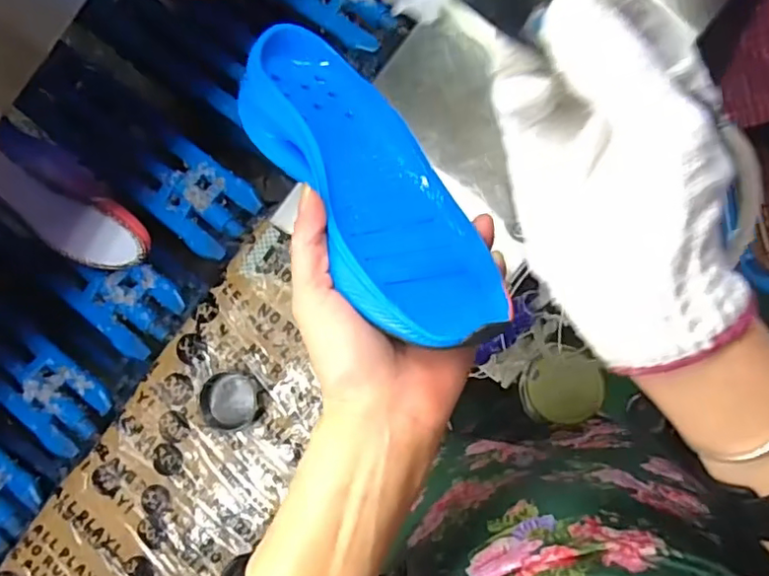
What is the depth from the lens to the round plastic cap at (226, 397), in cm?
60.9
